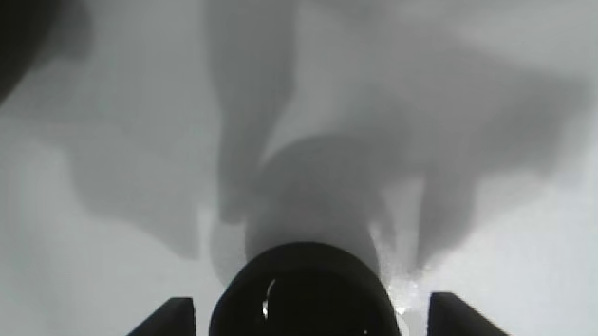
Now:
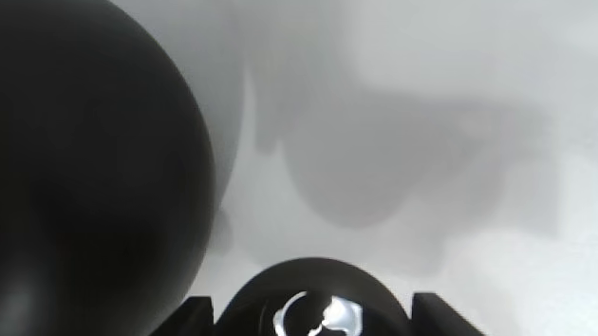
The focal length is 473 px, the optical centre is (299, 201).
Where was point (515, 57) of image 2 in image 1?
out of view
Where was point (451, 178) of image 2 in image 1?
[405, 6]
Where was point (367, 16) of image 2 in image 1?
out of view
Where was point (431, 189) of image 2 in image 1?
[378, 15]
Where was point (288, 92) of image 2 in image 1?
out of view
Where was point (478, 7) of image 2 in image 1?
out of view
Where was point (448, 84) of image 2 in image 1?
out of view
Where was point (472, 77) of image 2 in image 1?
out of view
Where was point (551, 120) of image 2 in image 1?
out of view
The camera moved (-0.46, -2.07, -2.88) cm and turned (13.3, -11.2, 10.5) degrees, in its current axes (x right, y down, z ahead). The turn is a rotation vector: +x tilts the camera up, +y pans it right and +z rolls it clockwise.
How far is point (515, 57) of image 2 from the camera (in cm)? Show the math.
Match in image 1: out of view, so can't triangulate
Depth ≈ 14.6 cm
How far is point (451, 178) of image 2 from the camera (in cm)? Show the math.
Match in image 1: (405, 6)
Lens distortion: small
With the camera's turn undone = (405, 6) rotated by (-13.3, 11.2, -10.5) degrees = (468, 94)
Shift in y = 94 - 178 = -84 px
Pixels from centre = 94 - 201 = -107 px
Depth = (focal length · move down - pixels from centre · move ahead) / shift = (473 · (-2.07) - (-107) · (-2.88)) / (-84) = (-979.11 - 308.16) / (-84) = -1287.27 / (-84) = 15.3 cm
